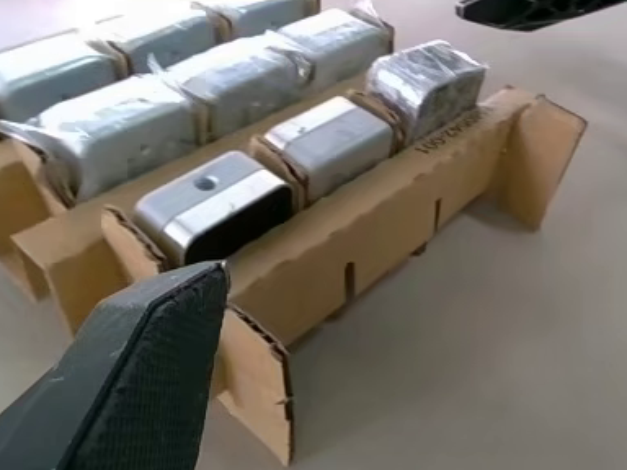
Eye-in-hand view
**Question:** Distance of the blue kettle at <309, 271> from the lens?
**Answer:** No blue kettle in this image

**Question:** I'd like the distance from the camera to the point at <461, 180>.
**Answer:** 22.3 centimeters

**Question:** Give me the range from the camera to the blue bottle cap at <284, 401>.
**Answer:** No blue bottle cap in this image

